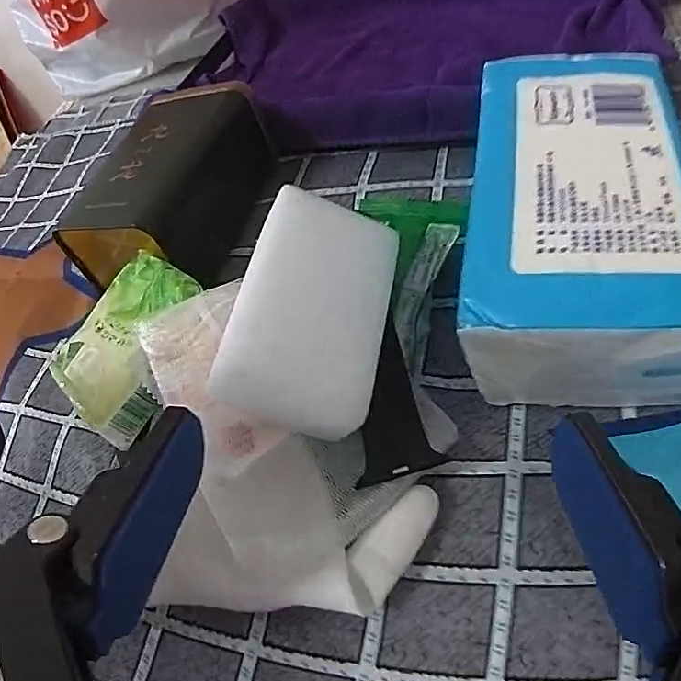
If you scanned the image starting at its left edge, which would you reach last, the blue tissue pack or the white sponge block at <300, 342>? The blue tissue pack.
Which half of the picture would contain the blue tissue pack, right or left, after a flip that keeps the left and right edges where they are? Right.
